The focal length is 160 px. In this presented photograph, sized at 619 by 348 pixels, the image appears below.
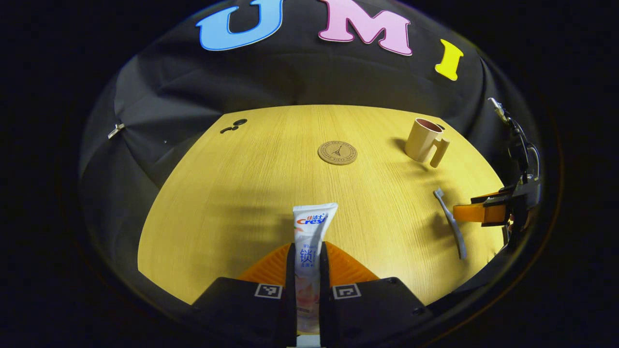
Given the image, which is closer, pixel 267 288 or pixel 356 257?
pixel 267 288

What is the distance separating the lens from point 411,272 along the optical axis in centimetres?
15.7

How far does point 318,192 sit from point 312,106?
1.451ft

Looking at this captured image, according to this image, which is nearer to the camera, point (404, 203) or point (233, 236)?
point (233, 236)

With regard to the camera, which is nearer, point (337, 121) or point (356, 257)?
point (356, 257)

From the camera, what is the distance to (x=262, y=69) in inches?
15.05

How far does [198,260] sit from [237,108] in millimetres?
591

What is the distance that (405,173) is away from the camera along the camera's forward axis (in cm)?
30.7

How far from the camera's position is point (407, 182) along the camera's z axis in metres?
0.288

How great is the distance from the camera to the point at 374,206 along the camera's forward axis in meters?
0.250

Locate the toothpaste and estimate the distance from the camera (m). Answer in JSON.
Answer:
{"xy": [309, 251], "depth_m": 0.122}

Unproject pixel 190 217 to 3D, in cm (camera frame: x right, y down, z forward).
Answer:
(-22.9, 8.7, 22.4)

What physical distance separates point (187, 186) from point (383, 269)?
0.424 m

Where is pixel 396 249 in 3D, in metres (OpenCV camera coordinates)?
(0.137, 0.128, 0.191)

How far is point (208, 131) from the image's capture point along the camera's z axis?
1.476ft

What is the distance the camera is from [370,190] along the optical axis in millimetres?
276

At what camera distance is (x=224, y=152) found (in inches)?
14.01

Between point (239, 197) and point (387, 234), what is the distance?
265mm
